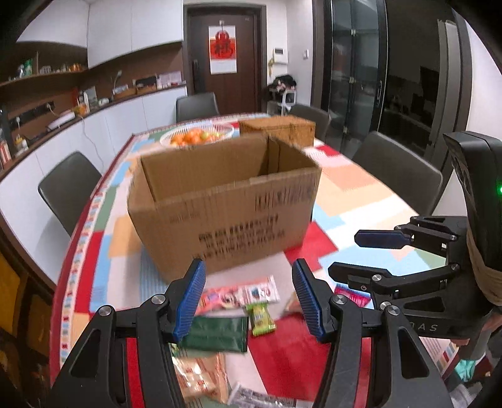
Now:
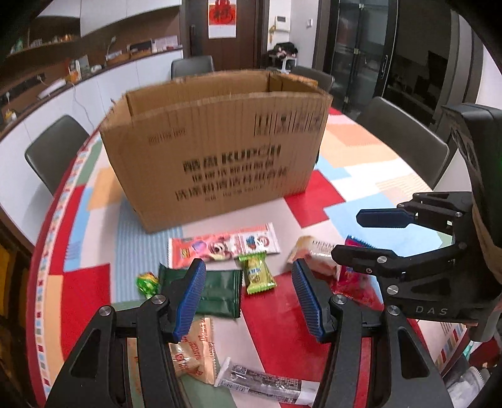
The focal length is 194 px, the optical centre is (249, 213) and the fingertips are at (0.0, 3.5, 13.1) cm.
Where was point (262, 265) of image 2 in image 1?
[264, 312]
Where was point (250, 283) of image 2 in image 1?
[255, 326]
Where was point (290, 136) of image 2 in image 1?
[286, 206]
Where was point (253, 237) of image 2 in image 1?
[257, 289]
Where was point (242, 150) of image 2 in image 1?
[246, 222]
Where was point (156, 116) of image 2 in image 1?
[175, 203]
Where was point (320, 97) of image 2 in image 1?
[311, 172]
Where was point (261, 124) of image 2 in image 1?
[261, 201]
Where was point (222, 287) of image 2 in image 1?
[233, 330]
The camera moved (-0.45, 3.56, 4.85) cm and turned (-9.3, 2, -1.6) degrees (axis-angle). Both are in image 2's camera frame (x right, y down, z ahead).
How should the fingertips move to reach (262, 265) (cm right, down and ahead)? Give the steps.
Match in image 1: (264, 312)
Lens distortion: too large to triangulate
Depth by eye ~ 19.5 cm
Right of the camera = (x - centre x) * depth / focal length = (262 - 249) * 19.5 / 194 = 1.3 cm
Down from the camera = (y - centre y) * depth / focal length = (265 - 213) * 19.5 / 194 = 5.2 cm
From the fingertips = (right, down, depth) - fingertips = (1.3, 5.2, 19.5) - (0.0, 3.5, 13.1) = (1.3, 1.7, 6.4) cm
If I closed now, would that point be between the fingertips? no
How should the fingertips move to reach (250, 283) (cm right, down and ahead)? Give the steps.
Match in image 1: (255, 326)
Lens distortion: too large to triangulate
Depth by eye ~ 18.4 cm
Right of the camera ~ 0.1 cm
Down from the camera ~ 6.9 cm
From the fingertips = (right, down, depth) - fingertips = (0.1, 6.9, 18.4) - (0.0, 3.5, 13.1) = (0.1, 3.4, 5.3) cm
If I closed now, would that point be between the fingertips? no
